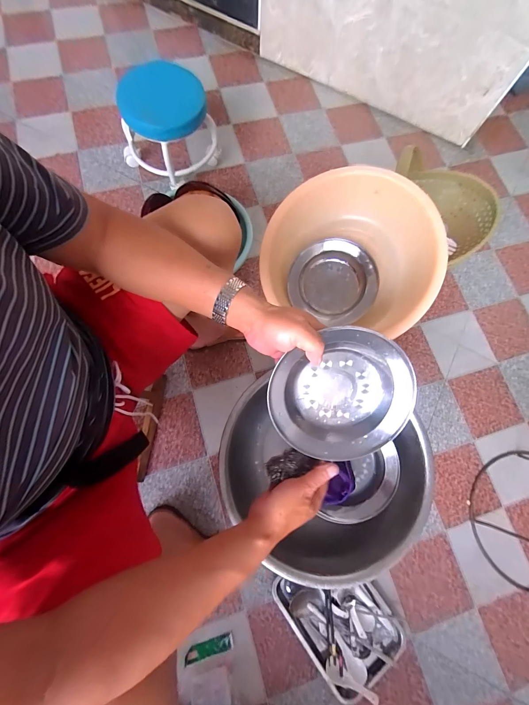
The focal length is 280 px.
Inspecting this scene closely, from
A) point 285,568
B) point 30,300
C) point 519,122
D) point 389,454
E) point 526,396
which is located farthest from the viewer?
point 519,122

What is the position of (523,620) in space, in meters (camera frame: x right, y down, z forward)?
(0.662, 0.687, 0.725)

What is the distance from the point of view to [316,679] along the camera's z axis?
2.193 feet

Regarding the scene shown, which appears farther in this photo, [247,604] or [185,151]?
[185,151]

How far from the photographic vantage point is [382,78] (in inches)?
40.27

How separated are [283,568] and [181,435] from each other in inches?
17.12

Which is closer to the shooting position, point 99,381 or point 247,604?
point 99,381

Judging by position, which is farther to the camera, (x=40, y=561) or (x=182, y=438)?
(x=182, y=438)

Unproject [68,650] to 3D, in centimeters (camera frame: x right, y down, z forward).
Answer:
(-16.8, 25.5, 24.2)

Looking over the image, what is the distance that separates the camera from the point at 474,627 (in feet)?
2.349

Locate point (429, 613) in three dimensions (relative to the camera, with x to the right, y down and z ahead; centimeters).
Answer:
(41.6, 65.9, 71.5)

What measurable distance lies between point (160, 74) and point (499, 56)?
999mm

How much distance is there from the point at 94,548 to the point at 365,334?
0.436 meters

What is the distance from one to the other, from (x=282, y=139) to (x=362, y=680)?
1608mm

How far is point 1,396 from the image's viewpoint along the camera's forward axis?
25.4 centimetres

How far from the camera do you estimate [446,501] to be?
78.5cm

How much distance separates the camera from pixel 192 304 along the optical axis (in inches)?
14.85

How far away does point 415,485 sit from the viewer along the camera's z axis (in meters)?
0.506

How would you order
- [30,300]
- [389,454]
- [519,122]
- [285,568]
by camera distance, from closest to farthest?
[30,300]
[285,568]
[389,454]
[519,122]

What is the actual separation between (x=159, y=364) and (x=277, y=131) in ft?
3.365

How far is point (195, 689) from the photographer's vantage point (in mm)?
622

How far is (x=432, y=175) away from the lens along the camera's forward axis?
76.0 cm

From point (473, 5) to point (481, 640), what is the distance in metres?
1.666
